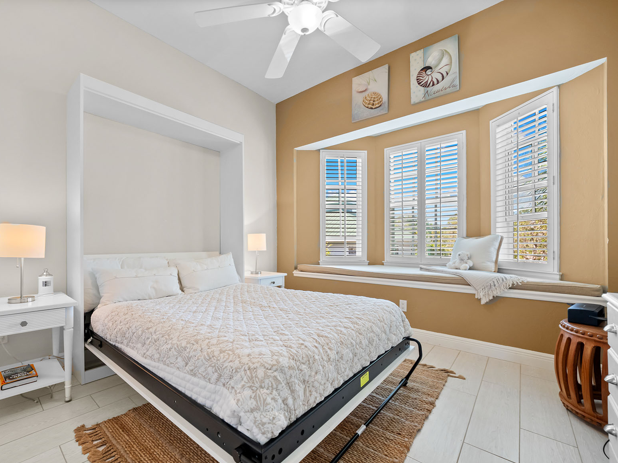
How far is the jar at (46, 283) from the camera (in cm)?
193.0
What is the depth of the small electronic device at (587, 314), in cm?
162.5
